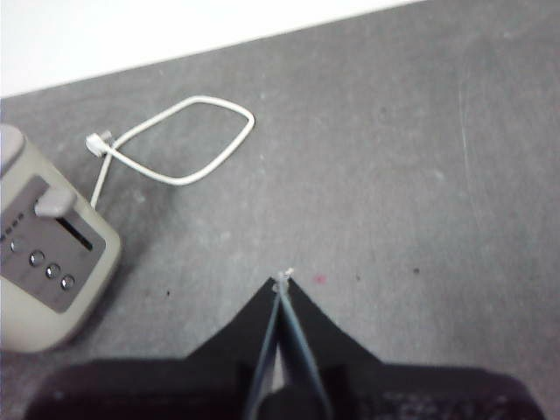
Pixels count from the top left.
camera-to-spot at (x=479, y=54) distance (inches):
21.3
camera-to-spot at (x=248, y=118) distance (inches):
22.7
camera-to-spot at (x=486, y=291) distance (inches):
13.1
camera-to-spot at (x=247, y=26) distance (inches):
28.2
camera-to-spot at (x=428, y=23) distance (inches):
24.5
camera-to-spot at (x=106, y=58) distance (inches):
30.4
depth reading for the spot at (x=38, y=271) (inches):
13.3
